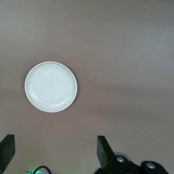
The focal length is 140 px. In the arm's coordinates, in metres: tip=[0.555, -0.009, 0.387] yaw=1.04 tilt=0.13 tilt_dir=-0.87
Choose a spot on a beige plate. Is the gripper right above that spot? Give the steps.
Beige plate: pixel (50, 87)
Going straight down, the gripper lands at: (67, 79)
Offset right in the image ≈ -0.063 m
Offset up in the image ≈ -0.032 m
Image right, in the arm's axes = (cos(yaw), sin(yaw)) = (cos(1.04), sin(1.04)) = (0.506, 0.862)
Image up, in the arm's axes = (-sin(yaw), cos(yaw)) = (-0.862, 0.506)
Move = offset right × image right + offset up × image up = -0.063 × (0.506, 0.862) + (-0.032) × (-0.862, 0.506) = (-0.004, -0.070) m
Target = tip + move = (0.555, -0.009) + (-0.004, -0.070) = (0.551, -0.079) m
Distance to move = √((-0.004)² + (-0.070)²) = 0.070 m
Lined up (within 0.02 m)? 0.070 ≥ 0.02, so no
